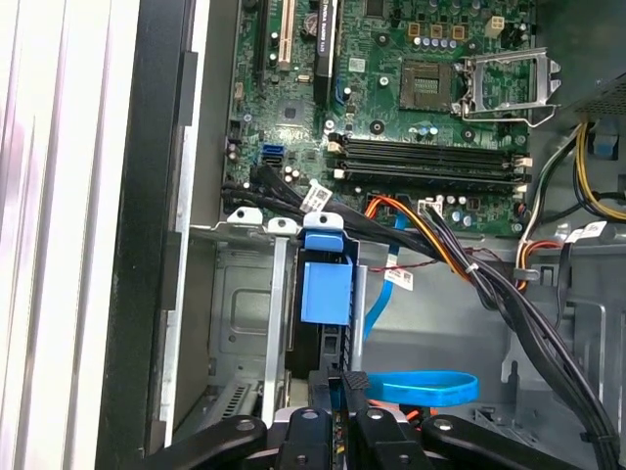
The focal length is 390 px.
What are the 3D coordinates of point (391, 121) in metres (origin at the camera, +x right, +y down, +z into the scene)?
(0.066, -0.097, 0.316)

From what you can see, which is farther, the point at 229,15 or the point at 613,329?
the point at 229,15

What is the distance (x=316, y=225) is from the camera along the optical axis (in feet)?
0.55

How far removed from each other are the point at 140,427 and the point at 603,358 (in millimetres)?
244

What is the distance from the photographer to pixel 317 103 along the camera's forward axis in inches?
11.61

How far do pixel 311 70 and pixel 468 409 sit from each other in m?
0.31

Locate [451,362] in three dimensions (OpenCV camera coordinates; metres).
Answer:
(0.118, 0.103, 0.325)

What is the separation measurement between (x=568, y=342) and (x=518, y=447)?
0.881ft

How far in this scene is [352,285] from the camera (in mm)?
179

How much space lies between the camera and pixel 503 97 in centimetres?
31.7

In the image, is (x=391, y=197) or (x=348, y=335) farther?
(x=391, y=197)

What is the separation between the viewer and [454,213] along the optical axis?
0.30 meters

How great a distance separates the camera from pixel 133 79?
155 millimetres

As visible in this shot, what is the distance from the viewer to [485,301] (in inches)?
10.09

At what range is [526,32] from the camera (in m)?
0.32

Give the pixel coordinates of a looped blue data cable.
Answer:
(425, 387)

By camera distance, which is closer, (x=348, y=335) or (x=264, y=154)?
(x=348, y=335)

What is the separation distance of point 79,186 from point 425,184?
289mm
